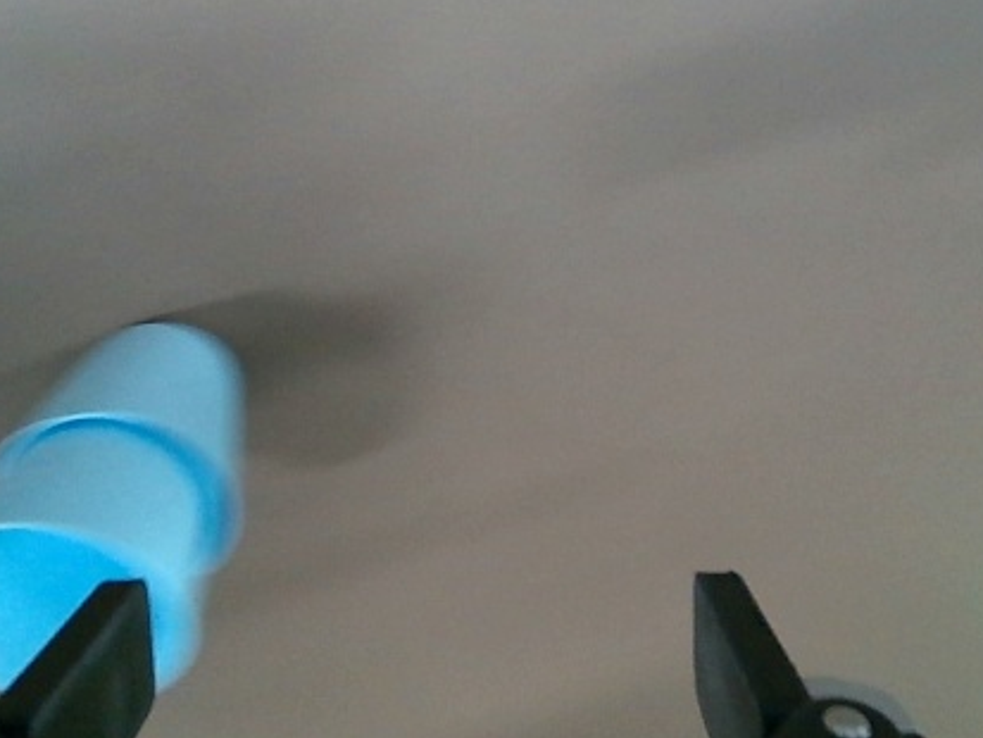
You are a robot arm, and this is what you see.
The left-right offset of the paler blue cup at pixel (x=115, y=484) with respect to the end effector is 8.9 centimeters left.
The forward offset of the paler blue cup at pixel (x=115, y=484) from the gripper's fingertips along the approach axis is 8.4 centimeters.
